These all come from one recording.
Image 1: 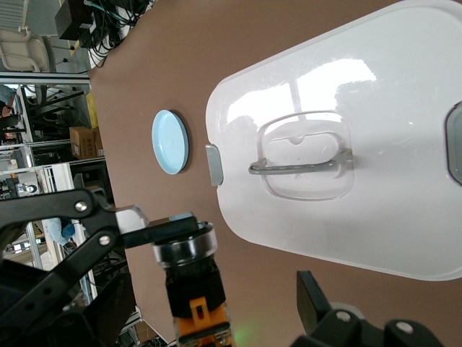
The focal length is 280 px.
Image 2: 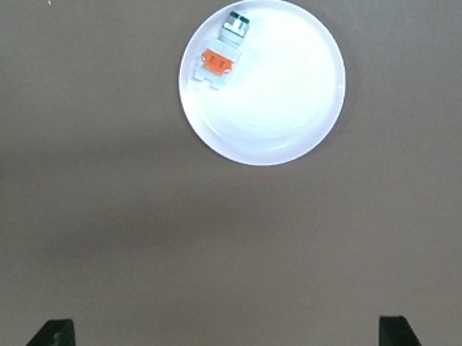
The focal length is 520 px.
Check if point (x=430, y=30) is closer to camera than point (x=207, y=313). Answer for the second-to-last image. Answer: no
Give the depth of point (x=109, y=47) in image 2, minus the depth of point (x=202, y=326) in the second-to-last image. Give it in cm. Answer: 44 cm
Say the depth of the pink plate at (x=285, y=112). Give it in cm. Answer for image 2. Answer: 58 cm
